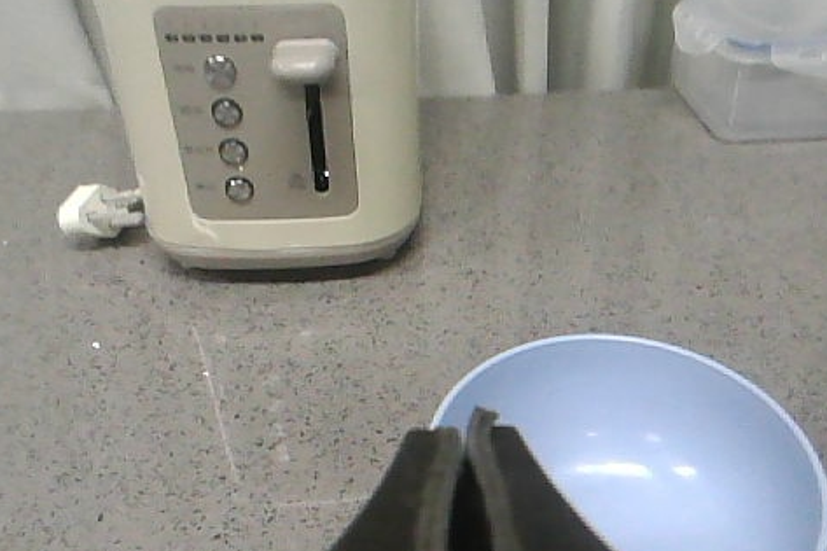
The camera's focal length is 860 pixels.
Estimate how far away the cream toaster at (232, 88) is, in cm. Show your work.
Actual size ≈ 14.3 cm
Opposite edges: (114, 88), (416, 88)
Apparent size = 416 - 114 = 302 px
Depth = focal length · actual size / apparent size = 860 · 14.3 / 302 = 40.7 cm
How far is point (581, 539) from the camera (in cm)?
8.6
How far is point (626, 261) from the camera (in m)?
0.486
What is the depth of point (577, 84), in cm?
70.2
